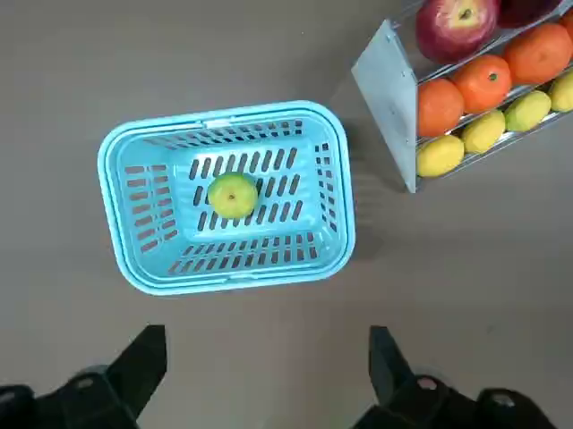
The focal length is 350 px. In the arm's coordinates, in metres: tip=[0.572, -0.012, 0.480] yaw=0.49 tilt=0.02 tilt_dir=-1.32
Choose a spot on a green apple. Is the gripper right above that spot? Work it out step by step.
Green apple: pixel (234, 196)
Where the gripper would land: (289, 209)
Gap right in the image ≈ -0.087 m
Gap up in the image ≈ 0.030 m
Image right, in the arm's axes = (cos(yaw), sin(yaw)) = (cos(0.49), sin(0.49)) = (0.882, 0.471)
Image up, in the arm's axes = (-sin(yaw), cos(yaw)) = (-0.471, 0.882)
Move = gap right × image right + gap up × image up = -0.087 × (0.882, 0.471) + 0.030 × (-0.471, 0.882) = (-0.091, -0.015) m
Target = tip + move = (0.572, -0.012) + (-0.091, -0.015) = (0.481, -0.027) m
Length of the move = √((-0.091)² + (-0.015)²) = 0.092 m
Lined up (within 0.02 m)? 0.092 ≥ 0.02, so no
